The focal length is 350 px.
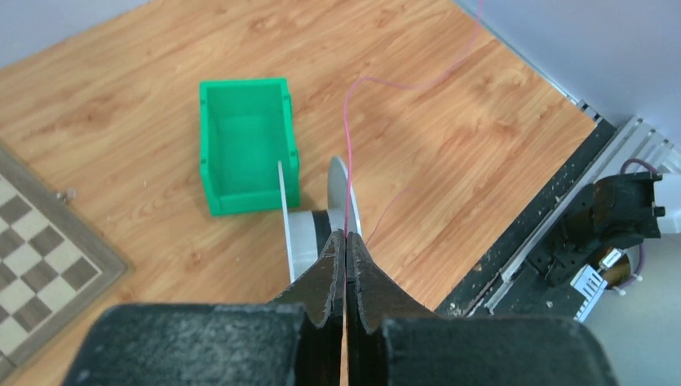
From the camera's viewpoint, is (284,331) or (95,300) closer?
(284,331)

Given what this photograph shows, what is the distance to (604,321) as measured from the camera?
1.675 feet

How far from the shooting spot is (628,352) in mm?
497

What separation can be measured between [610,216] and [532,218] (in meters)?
0.141

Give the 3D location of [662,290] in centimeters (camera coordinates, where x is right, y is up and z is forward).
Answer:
(51.2, -15.6, 54.0)

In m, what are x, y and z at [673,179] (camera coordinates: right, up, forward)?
(0.403, 0.016, 0.413)

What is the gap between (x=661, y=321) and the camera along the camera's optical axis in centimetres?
52.1

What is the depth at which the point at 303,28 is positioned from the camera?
651 mm

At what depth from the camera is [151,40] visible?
23.58 inches

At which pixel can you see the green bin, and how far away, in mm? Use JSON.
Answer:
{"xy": [246, 200], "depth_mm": 473}

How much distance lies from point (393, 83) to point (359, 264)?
1.887 ft

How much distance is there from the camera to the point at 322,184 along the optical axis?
1.771 ft

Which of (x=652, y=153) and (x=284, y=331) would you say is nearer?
(x=284, y=331)

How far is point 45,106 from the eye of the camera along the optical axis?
53.3 centimetres

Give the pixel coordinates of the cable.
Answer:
(348, 145)

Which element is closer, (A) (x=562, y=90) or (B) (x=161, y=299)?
(B) (x=161, y=299)

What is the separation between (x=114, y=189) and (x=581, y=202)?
71.6 cm

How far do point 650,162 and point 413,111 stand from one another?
1.512ft

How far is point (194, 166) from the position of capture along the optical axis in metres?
0.527
